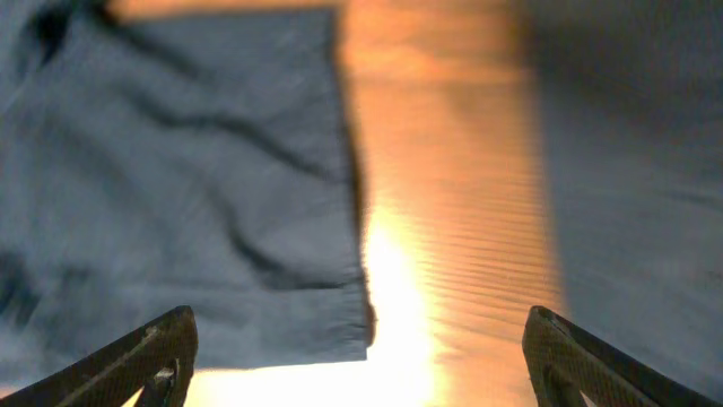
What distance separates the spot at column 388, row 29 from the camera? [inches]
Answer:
9.3 inches.
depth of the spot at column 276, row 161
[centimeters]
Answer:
26.6 centimeters.
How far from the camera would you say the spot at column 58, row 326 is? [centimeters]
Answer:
33.1 centimeters.
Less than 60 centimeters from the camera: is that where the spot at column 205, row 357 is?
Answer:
Yes.
